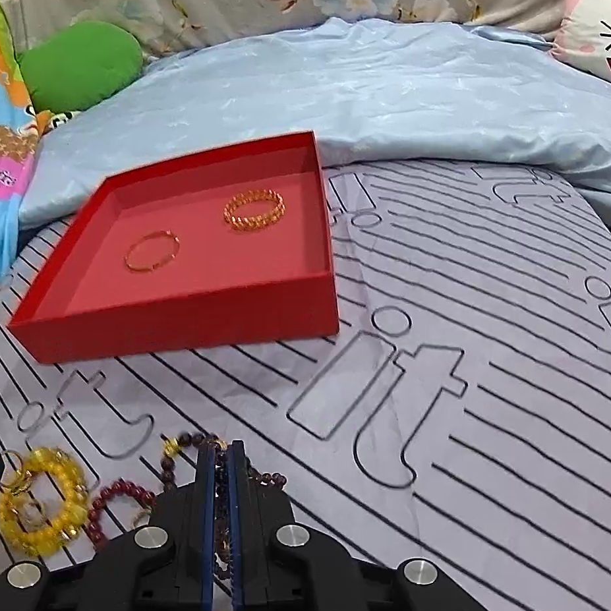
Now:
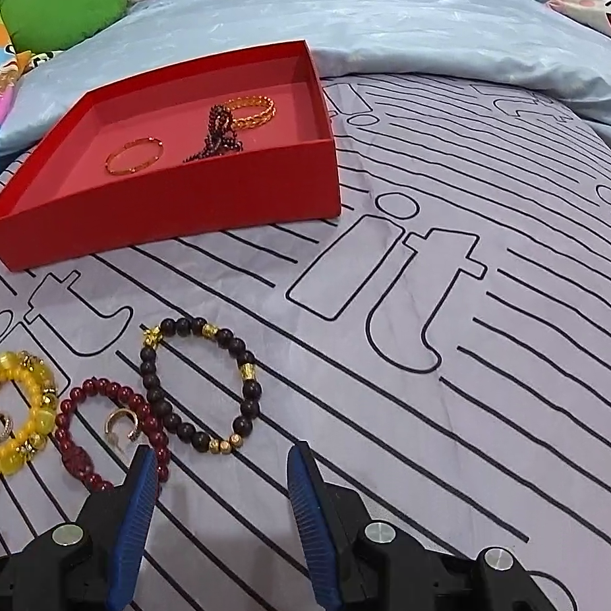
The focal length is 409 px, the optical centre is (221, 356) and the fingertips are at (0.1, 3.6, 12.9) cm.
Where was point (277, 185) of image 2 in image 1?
[282, 309]
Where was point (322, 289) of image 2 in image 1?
[318, 410]
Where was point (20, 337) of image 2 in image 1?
[52, 432]
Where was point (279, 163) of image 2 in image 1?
[284, 292]
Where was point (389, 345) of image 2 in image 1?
[372, 463]
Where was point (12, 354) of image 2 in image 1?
[46, 449]
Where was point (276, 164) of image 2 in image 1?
[281, 293]
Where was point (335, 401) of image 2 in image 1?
[321, 512]
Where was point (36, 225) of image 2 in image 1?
[64, 328]
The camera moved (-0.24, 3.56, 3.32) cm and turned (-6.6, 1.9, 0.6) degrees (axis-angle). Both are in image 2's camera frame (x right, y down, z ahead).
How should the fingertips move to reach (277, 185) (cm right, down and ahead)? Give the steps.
Match in image 1: (282, 309)
Lens distortion: too large to triangulate
Depth ≈ 19.8 cm
Right of the camera ≈ 2.9 cm
Down from the camera ≈ -8.9 cm
Offset = (right, down, depth) − fingertips = (2.9, -8.9, 19.8) − (0.1, 3.6, 12.9) = (2.8, -12.5, 6.9) cm
Is that point where the fingertips would close? no
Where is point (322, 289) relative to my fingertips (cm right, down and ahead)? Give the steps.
Match in image 1: (318, 410)
Lens distortion: small
Without the rotation = (318, 410) rotated by (6.6, -1.9, -0.6) degrees = (303, 361)
Parallax in y = 361 − 289 = 72 px
Pixels from centre = 361 − 356 = 5 px
Depth = (focal length × move down − pixels from centre × move ahead) / parallax = (409 × 3.56 − 5 × 3.32) / 72 = (1456.04 − 16.6) / 72 = 1439.44 / 72 = 20.0 cm
Right of the camera ≈ 5.1 cm
Down from the camera ≈ -3.4 cm
Offset = (right, down, depth) − fingertips = (5.1, -3.4, 20.0) − (0.1, 3.6, 12.9) = (5.0, -7.0, 7.1) cm
Is that point where the fingertips would close? no
